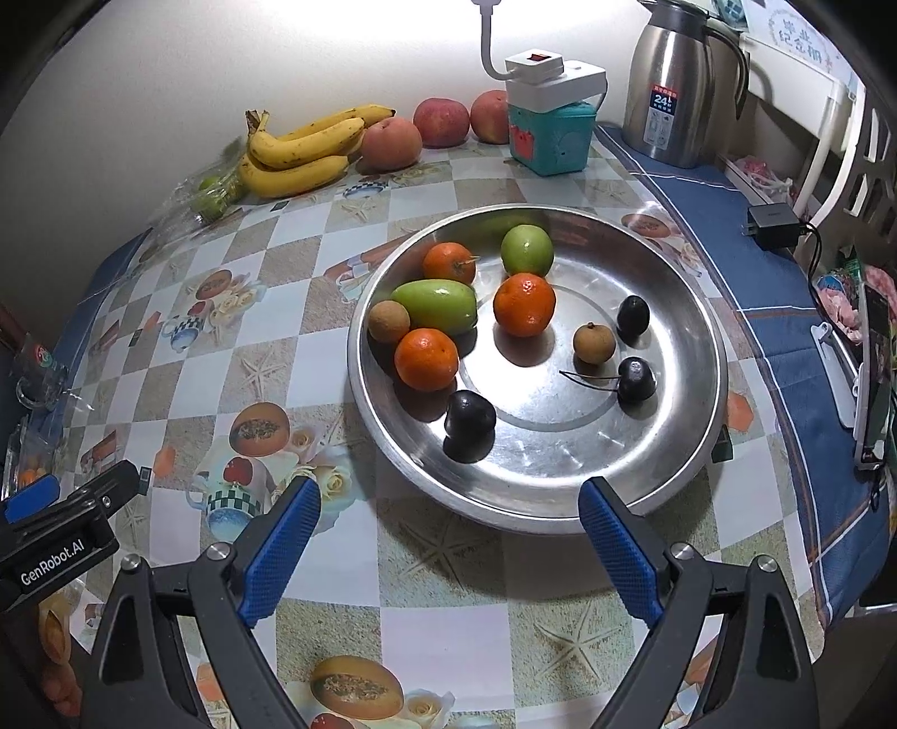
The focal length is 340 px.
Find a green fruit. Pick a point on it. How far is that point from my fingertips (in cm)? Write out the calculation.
Where the fingertips would meet: pixel (449, 480), depth ≈ 12.9 cm
Green fruit: pixel (443, 304), depth ≈ 20.4 cm
Forward = object depth - fingertip depth = 20.4 - 12.9 = 7.5 cm
Right of the fingertips ≈ -0.3 cm
Down from the fingertips ≈ -8.5 cm
Total distance = sqrt(forward^2 + right^2 + down^2) = sqrt(7.5^2 + (-0.3)^2 + (-8.5)^2) = 11.3 cm
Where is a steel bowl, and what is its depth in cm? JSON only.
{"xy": [562, 434], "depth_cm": 19.0}
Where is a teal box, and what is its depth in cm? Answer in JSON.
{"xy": [549, 143], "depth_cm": 27.9}
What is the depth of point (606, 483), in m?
0.098
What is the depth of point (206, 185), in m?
0.398
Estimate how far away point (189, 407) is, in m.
0.230
